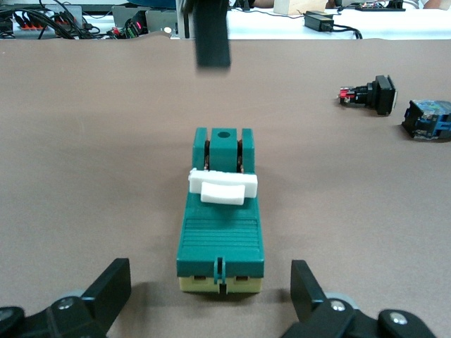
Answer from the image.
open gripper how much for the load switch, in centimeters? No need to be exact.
4 centimetres
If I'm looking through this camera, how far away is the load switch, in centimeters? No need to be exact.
15 centimetres
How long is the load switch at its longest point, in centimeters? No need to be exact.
11 centimetres
